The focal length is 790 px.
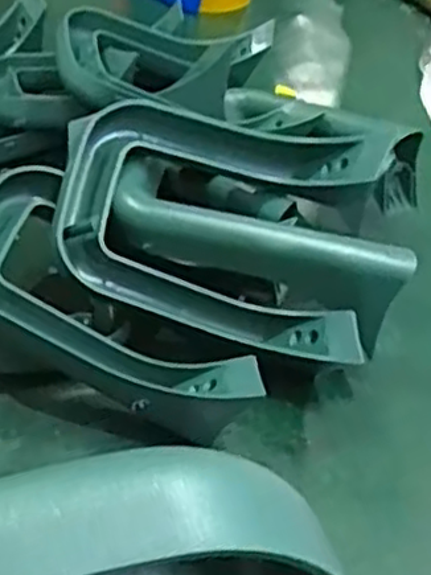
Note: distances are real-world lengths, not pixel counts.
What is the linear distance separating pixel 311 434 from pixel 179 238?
0.406 feet

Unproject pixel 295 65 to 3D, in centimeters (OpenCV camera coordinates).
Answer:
(6.8, -19.4, 71.8)

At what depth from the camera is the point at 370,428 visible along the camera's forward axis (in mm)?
428

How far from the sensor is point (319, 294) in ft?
1.361

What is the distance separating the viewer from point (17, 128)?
1.666 feet

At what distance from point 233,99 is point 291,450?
26.8cm

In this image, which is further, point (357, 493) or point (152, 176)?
point (152, 176)

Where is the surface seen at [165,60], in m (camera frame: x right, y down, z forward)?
(-0.035, -0.156, 0.554)

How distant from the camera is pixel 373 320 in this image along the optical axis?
0.417 meters

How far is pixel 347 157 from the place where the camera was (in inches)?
17.31

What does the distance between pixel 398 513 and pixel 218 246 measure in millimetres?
157

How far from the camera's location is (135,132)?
430 millimetres

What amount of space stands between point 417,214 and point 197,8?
32.2 cm

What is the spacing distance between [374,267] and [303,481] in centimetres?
11.1

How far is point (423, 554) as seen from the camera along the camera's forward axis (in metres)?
0.372

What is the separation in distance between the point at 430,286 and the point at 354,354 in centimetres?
13.3

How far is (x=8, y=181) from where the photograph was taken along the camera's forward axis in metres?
0.415

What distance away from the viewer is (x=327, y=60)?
0.725m

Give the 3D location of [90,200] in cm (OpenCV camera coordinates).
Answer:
(-6.6, -4.6, 41.5)
